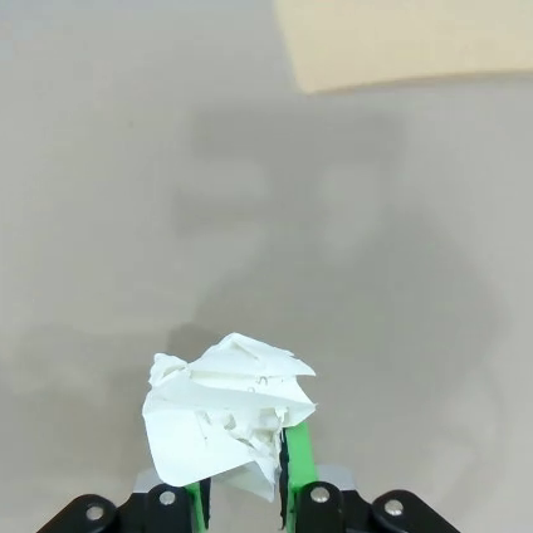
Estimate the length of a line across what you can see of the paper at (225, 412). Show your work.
Physical size: about 4.4 cm
Endpoints: (146, 400), (298, 423)
Apparent size = sqrt((298 - 146)^2 + (423 - 400)^2) = 154 px
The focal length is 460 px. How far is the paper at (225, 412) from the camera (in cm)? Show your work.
Distance from the camera = focal length * physical size / apparent size = 460 * 4.4 / 154 = 13.1 cm
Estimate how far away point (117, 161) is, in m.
0.167
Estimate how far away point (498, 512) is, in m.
0.196
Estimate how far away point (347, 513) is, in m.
0.096
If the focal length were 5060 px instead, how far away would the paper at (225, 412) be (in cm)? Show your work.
Distance from the camera = focal length * physical size / apparent size = 5060 * 4.4 / 154 = 144.6 cm
